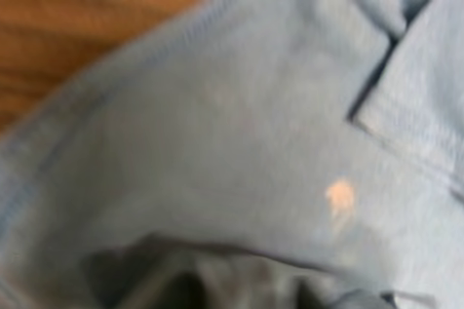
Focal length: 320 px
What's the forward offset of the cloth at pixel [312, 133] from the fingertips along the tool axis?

2.1 inches

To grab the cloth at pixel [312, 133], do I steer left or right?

right

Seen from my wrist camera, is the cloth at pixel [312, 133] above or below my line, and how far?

up: 1.2 inches

